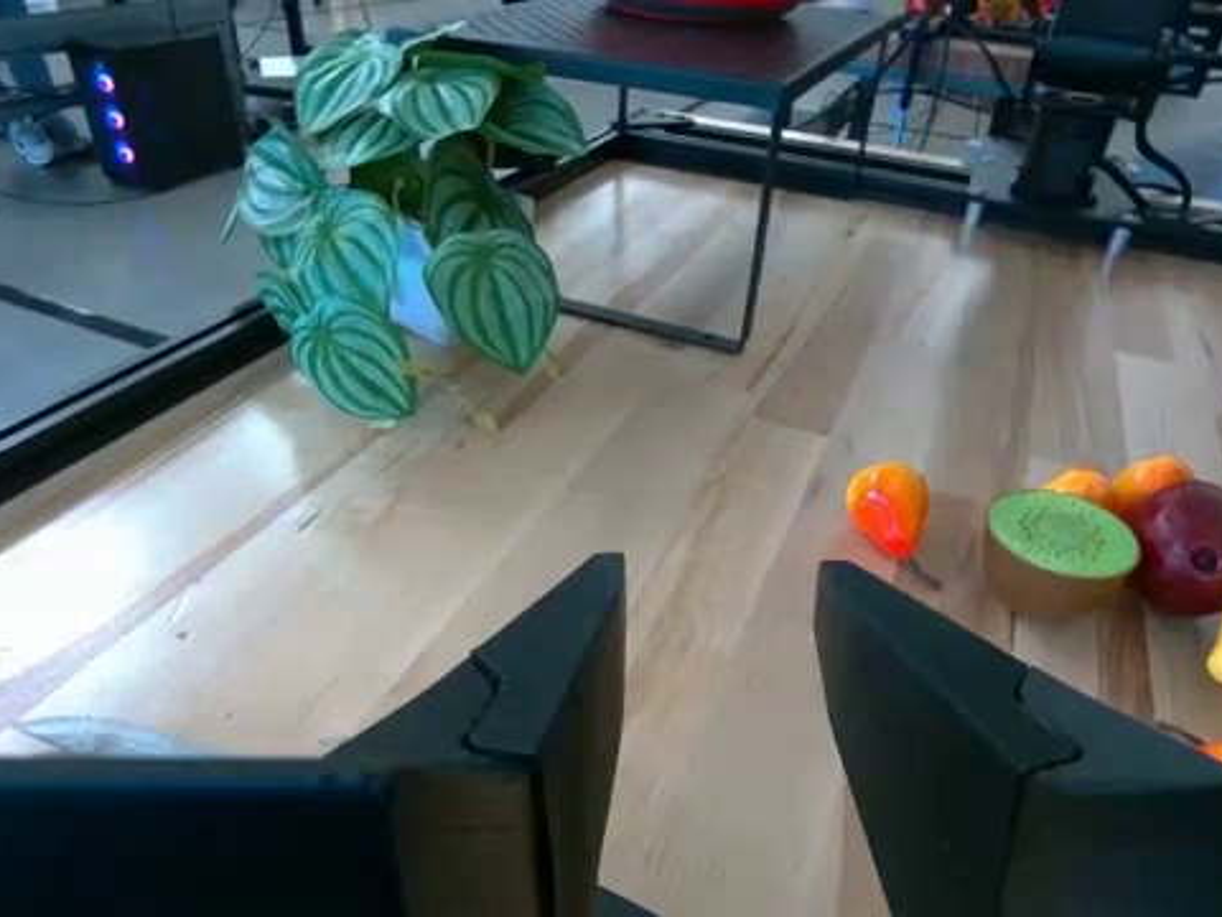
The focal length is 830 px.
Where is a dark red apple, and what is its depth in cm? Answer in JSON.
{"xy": [1200, 526], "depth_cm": 28.3}
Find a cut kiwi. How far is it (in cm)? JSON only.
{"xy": [1060, 546], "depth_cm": 28.1}
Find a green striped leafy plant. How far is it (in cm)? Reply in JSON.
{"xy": [416, 105], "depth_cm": 35.9}
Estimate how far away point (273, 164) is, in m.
0.390
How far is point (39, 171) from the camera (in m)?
3.193
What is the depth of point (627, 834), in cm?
22.0
